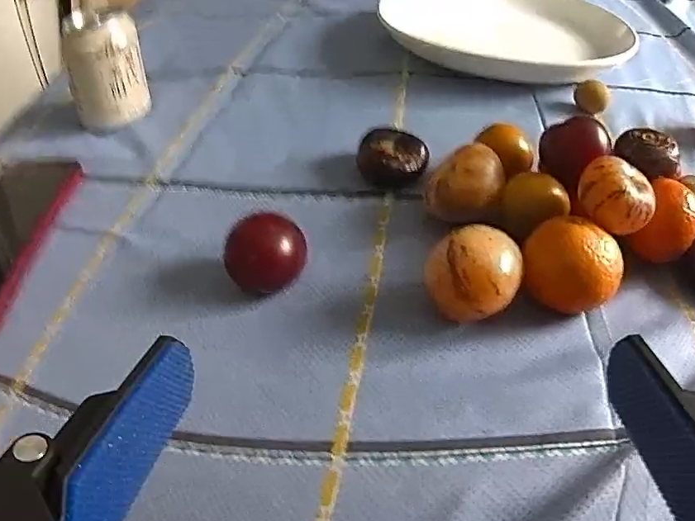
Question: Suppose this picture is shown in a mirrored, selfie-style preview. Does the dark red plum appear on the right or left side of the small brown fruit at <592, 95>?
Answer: Right.

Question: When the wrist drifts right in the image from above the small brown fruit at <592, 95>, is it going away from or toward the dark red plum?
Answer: Away from.

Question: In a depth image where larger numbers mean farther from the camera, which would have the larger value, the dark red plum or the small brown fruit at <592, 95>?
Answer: The small brown fruit.

